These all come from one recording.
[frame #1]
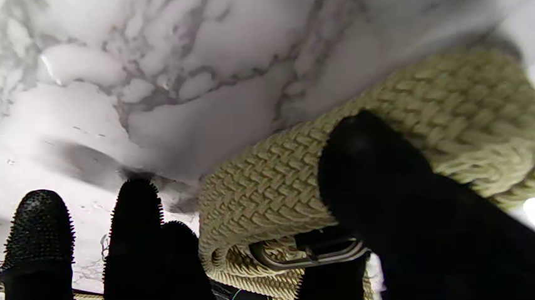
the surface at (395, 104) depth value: 9.8 cm.
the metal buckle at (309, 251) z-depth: 12.2 cm.
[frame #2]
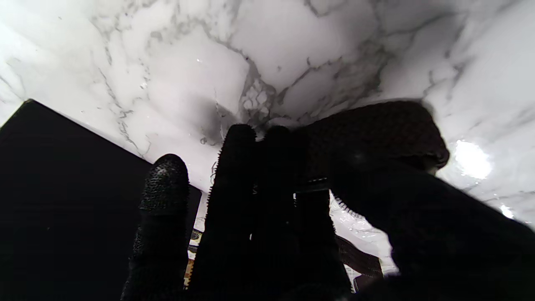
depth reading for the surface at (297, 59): 10.5 cm.
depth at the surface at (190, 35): 10.1 cm.
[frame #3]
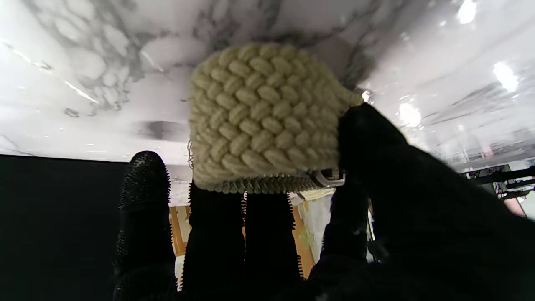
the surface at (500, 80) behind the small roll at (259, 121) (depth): 5.9 cm.
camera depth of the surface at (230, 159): 6.2 cm.
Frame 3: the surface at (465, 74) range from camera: 10.8 cm.
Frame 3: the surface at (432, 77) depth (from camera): 10.7 cm.
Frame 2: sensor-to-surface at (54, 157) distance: 14.5 cm.
